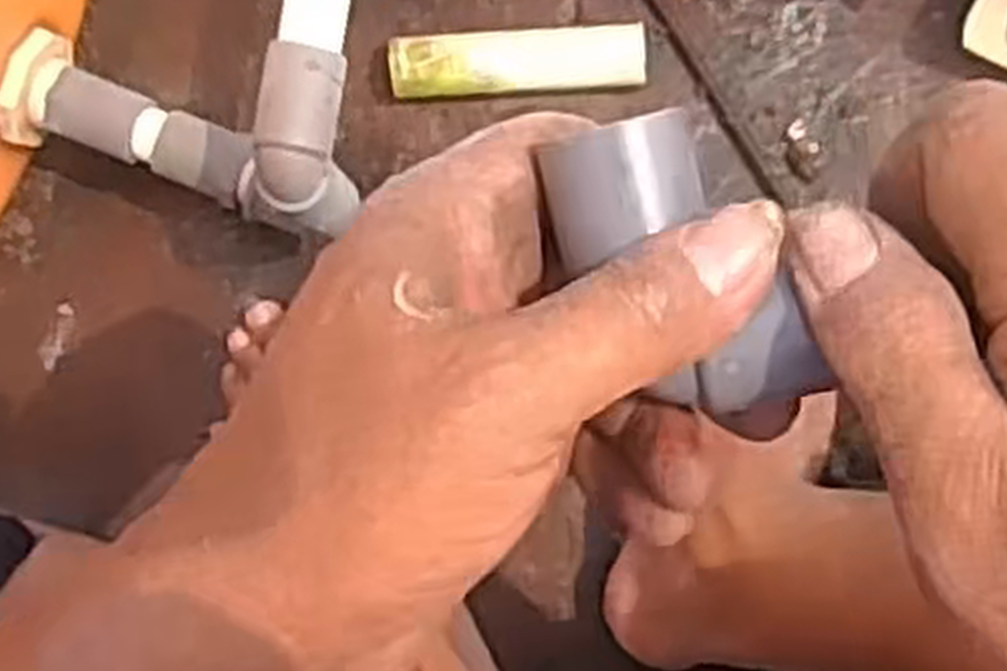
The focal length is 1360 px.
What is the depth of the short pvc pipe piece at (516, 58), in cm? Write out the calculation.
Opposite edges: (387, 71), (647, 55)
Real size ≈ 14.2 cm
Size in the image = sqrt((647 - 387)^2 + (71 - 55)^2) = 260 px
Depth = focal length * real size / size in the image = 1360 * 14.2 / 260 = 74.3 cm
